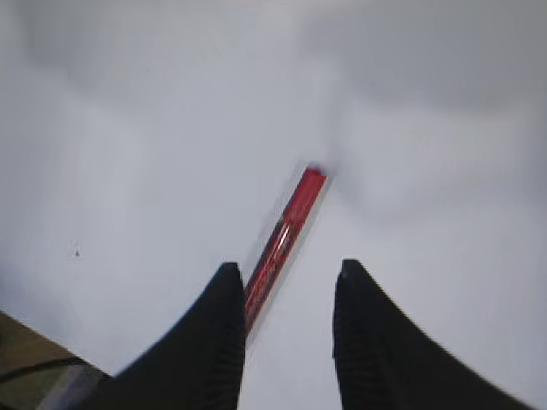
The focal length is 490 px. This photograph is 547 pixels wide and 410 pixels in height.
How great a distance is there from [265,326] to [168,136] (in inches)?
5.30

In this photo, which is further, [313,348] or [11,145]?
[11,145]

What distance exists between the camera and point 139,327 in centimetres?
33.8

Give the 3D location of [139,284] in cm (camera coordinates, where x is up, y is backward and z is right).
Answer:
(-5.2, -33.3, -8.9)

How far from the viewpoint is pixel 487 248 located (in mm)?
264

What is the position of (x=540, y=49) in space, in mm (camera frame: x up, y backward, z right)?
(81, -245, 138)

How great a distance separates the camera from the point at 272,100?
0.951 ft

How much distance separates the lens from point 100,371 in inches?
14.02

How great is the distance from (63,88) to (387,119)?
218 mm

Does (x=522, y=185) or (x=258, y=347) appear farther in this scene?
(x=258, y=347)

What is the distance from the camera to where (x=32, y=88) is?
0.339 m

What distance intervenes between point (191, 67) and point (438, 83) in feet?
0.490

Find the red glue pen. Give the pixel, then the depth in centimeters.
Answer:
[289,231], 28.6 centimeters

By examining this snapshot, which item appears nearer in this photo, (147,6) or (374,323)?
(374,323)

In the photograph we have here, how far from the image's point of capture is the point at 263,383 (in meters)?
0.316

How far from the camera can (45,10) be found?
330mm

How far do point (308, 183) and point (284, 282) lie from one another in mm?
65

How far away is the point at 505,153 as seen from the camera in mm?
255
